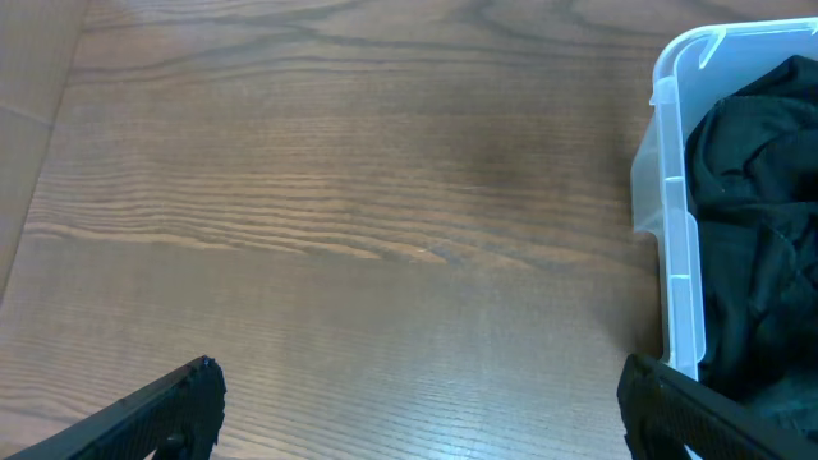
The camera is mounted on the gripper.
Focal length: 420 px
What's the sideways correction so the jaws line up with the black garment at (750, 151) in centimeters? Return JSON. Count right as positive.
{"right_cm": 20.9}
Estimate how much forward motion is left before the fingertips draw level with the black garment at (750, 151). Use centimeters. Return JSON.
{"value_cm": 17.9}
